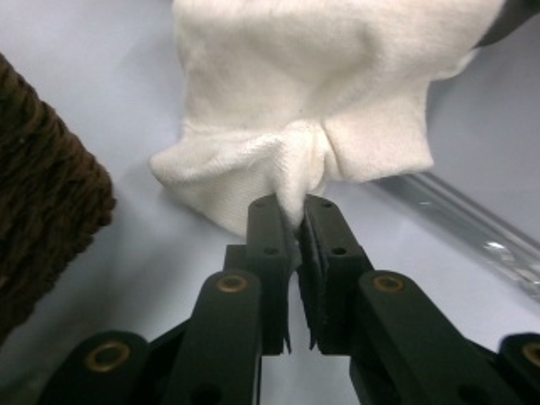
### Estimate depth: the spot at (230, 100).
Approximately 4 inches.

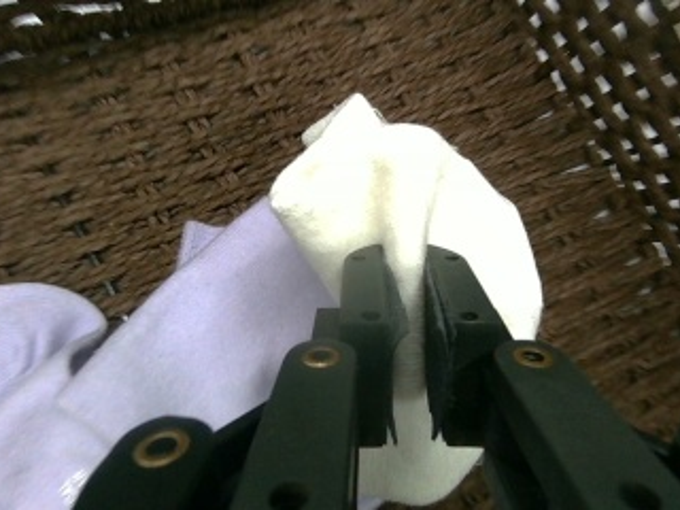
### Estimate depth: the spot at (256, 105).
Approximately 7 inches.

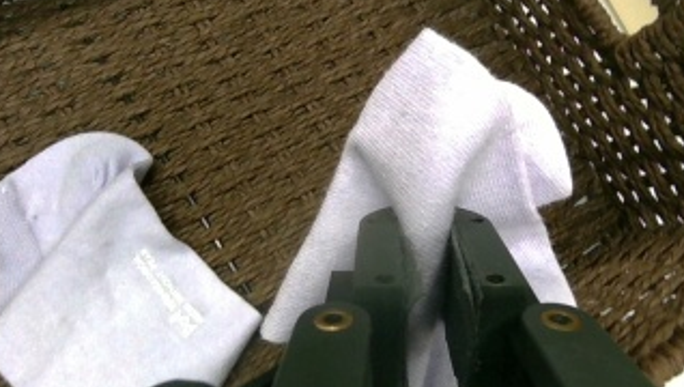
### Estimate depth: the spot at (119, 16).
Approximately 9 inches.

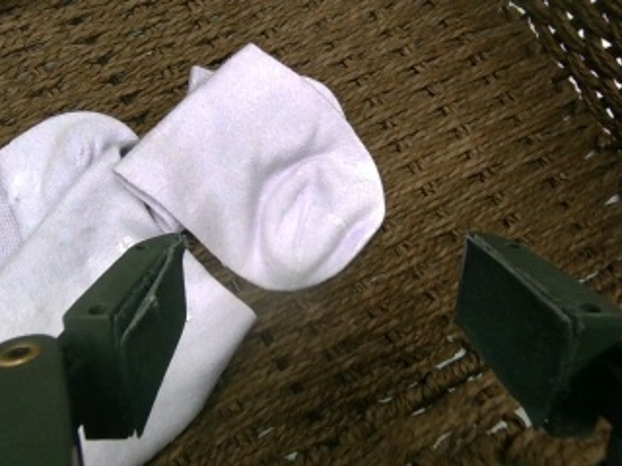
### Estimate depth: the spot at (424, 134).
Approximately 8 inches.

